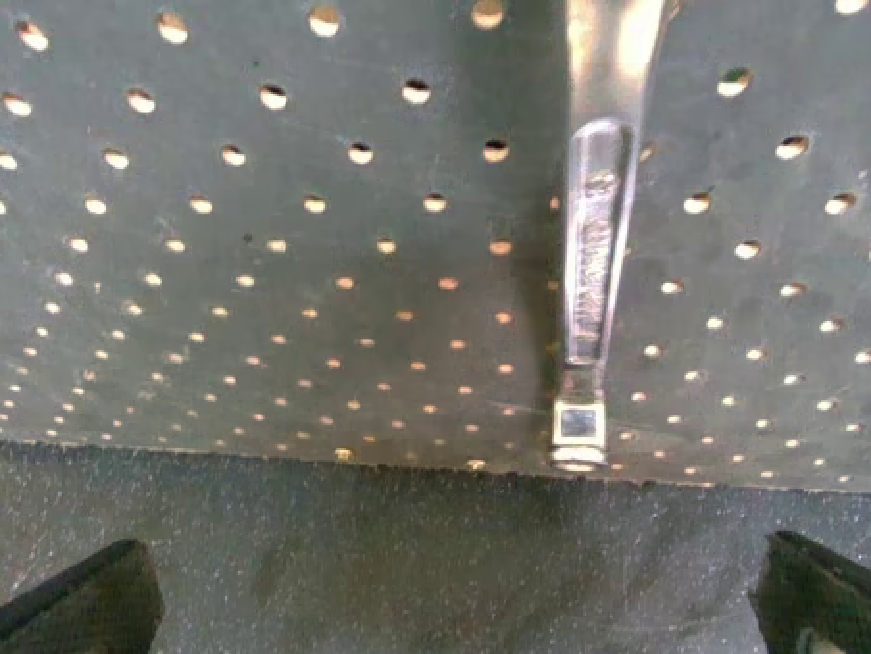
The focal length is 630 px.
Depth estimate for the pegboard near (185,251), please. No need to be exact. 6 inches.
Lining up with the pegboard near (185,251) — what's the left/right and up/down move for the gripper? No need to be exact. 3 inches left, then 1 inch up.
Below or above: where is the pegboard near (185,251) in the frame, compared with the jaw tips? The pegboard near (185,251) appears above the jaw tips in the frame.
